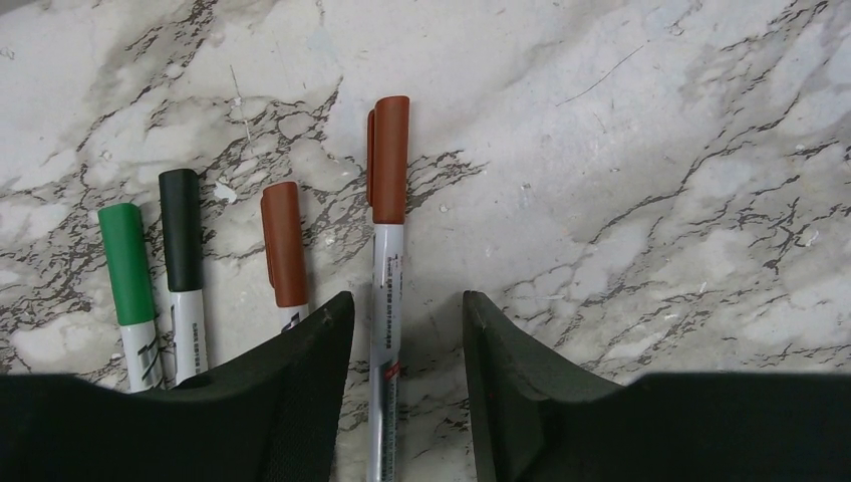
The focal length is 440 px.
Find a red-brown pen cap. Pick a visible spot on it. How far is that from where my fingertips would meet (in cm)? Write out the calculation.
Where the fingertips would meet: at (408, 300), depth: about 14.9 cm
Red-brown pen cap: at (279, 200), depth: about 14.5 cm
Ahead = object depth - fingertip depth = 14.5 - 14.9 = -0.4 cm
Right of the fingertips: about -4.3 cm
Down from the fingertips: about -3.4 cm
Total distance = sqrt(ahead^2 + right^2 + down^2) = sqrt((-0.4)^2 + (-4.3)^2 + (-3.4)^2) = 5.5 cm
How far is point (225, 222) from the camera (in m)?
0.156
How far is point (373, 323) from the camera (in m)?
0.150
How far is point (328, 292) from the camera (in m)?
0.156
